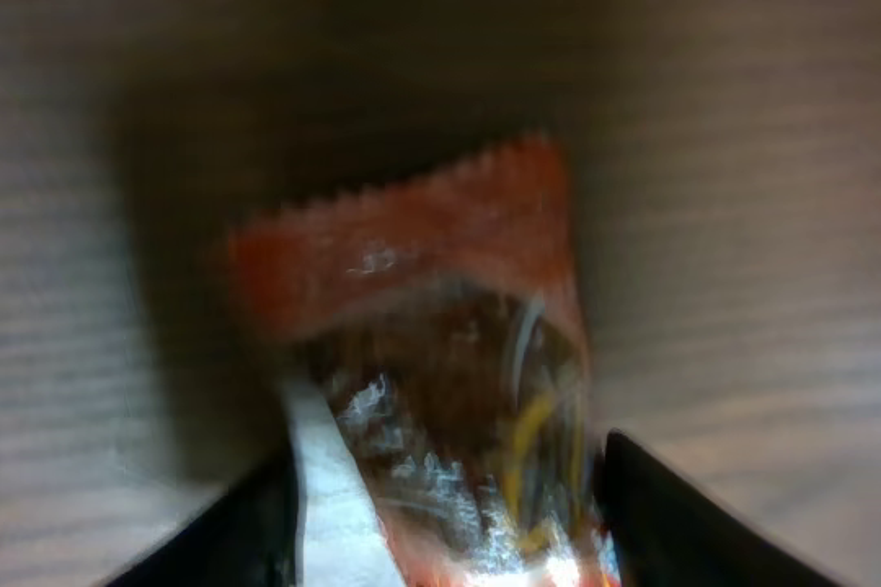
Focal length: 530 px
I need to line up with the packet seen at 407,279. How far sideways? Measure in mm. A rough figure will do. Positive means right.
-3
